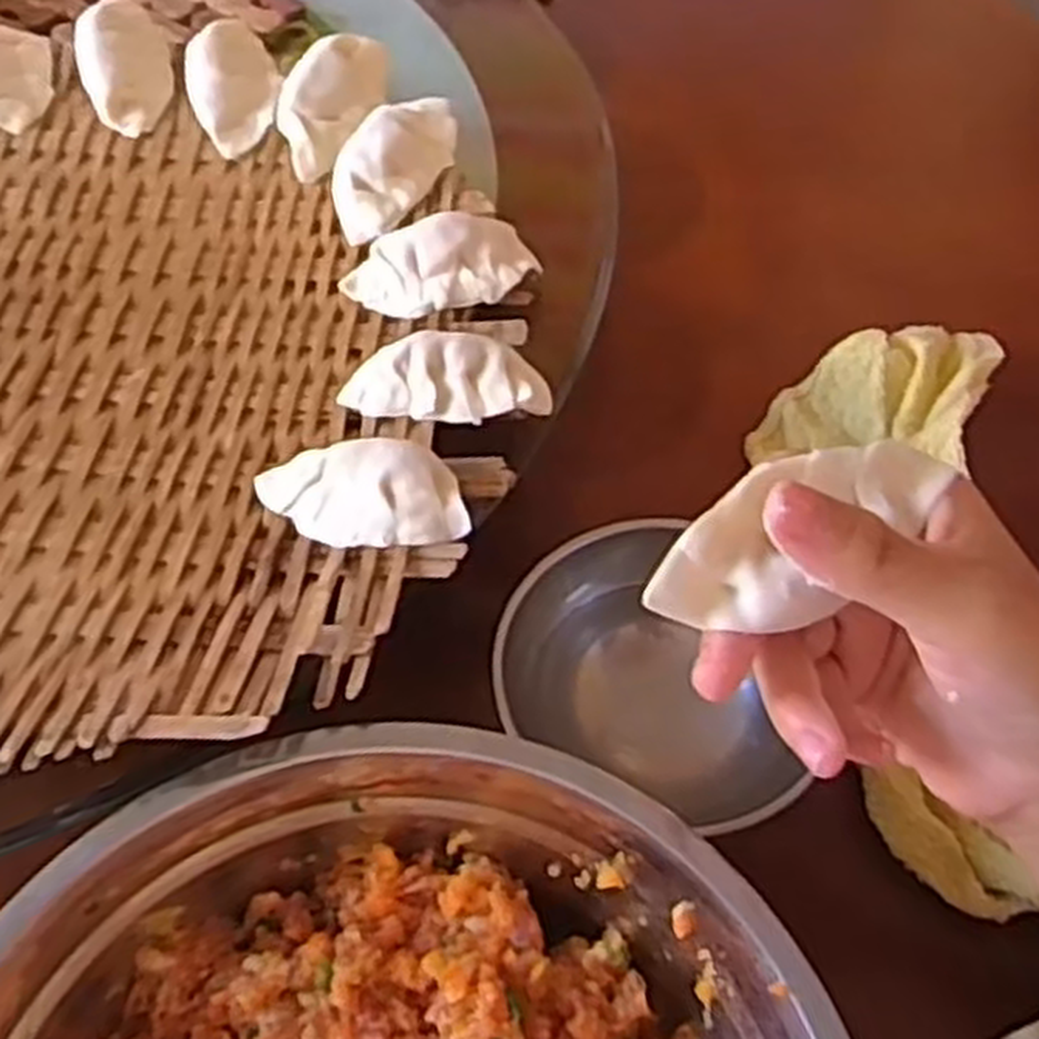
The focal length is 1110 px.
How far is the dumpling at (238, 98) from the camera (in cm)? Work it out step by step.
Edge pixels: (232, 19), (232, 160)
Real span ≈ 6.4 cm
Apparent span = 160 - 19 = 141 px
Depth = focal length × real span / apparent span = 1110 × 6.4 / 141 = 50.4 cm
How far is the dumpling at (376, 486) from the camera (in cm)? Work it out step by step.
Edge pixels: (257, 498), (460, 489)
Real span ≈ 6.8 cm
Apparent span = √((460 - 257)² + (498 - 489)²) = 203 px
Depth = focal length × real span / apparent span = 1110 × 6.8 / 203 = 37.2 cm
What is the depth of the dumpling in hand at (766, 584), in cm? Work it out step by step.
Edge pixels: (696, 630), (902, 442)
Real span ≈ 6.7 cm
Apparent span = √((902 - 696)² + (630 - 442)²) = 279 px
Depth = focal length × real span / apparent span = 1110 × 6.7 / 279 = 26.7 cm
